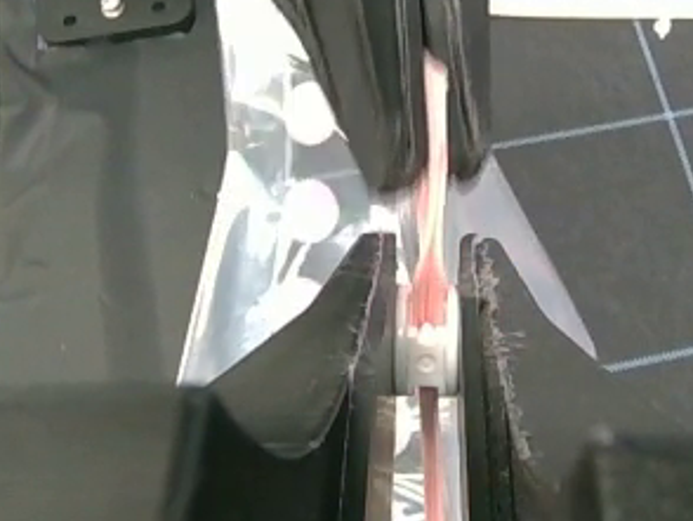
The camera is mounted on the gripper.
Q1. What depth would a depth sensor at the camera report for the zipper at pixel (432, 215)?
A. 0.24m B. 0.88m C. 0.12m D. 0.45m
A1. C

Q2. How far from the camera would you say the zip-top bag at pixel (281, 222) is?
A. 0.66m B. 0.39m
A2. B

Q3. depth from camera for the surface at (274, 262)
A. 0.08m B. 0.18m C. 0.39m
A3. C

Q4. I need to know which is nearer the camera, the surface at (340, 175) or the surface at (482, 345).
A. the surface at (340, 175) B. the surface at (482, 345)
A4. B

Q5. Is the surface at (394, 36) more remote from the camera than the surface at (672, 272)?
A. No B. Yes
A5. A

Q6. Work out how far the surface at (526, 319) is from the camera's viewpoint.
A. 0.10m B. 0.06m C. 0.03m D. 0.02m
A6. A

Q7. How far off is the surface at (90, 194) from whoever took this picture?
A. 1.60m B. 0.20m C. 0.40m D. 0.80m
A7. C

